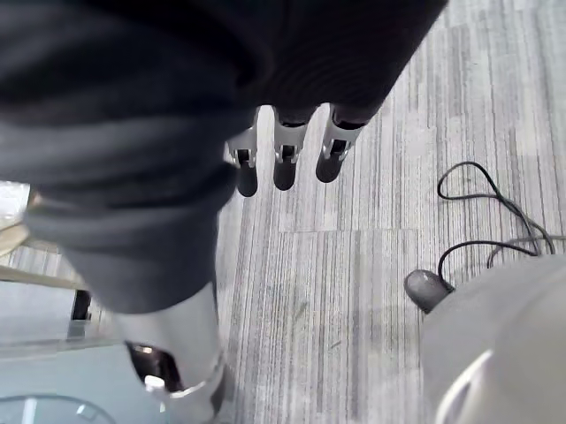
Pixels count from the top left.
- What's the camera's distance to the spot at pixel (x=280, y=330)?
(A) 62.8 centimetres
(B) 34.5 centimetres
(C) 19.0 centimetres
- A
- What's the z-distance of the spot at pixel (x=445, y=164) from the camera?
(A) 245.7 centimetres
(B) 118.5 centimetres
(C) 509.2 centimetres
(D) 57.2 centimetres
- D
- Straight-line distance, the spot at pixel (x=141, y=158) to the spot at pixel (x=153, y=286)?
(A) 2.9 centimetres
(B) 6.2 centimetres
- A
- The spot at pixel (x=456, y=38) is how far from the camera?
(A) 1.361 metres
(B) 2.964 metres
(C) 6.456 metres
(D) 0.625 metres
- D
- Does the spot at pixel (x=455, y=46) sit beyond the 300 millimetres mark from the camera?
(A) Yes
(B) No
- A
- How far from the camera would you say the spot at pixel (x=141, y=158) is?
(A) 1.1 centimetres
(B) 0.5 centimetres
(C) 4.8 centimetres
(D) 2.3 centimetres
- C
